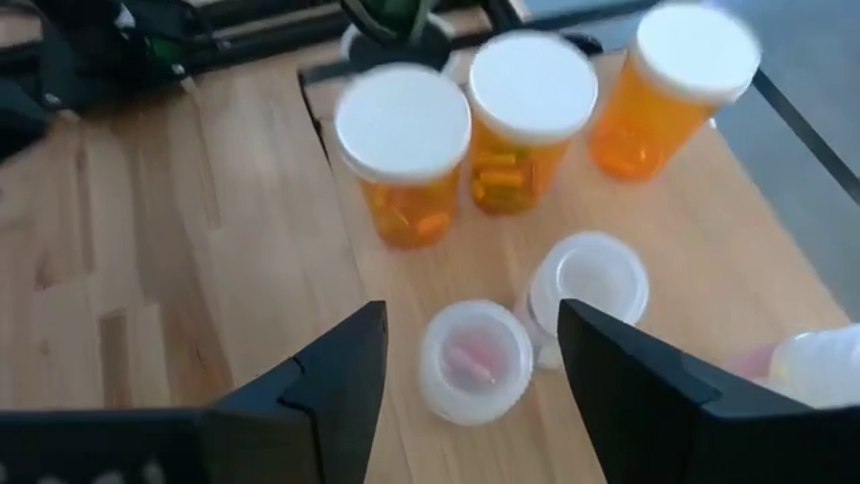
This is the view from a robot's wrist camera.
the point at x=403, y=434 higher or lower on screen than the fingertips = Lower.
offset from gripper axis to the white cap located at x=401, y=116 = Left: 2.3 centimeters, then up: 4.4 centimeters.
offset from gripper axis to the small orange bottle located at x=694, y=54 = Right: 8.2 centimeters, then up: 6.4 centimeters.
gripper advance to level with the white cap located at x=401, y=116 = 5.3 centimeters.
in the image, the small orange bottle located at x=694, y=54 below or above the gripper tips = Above.
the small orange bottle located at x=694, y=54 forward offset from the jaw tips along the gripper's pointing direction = 7.4 centimeters.
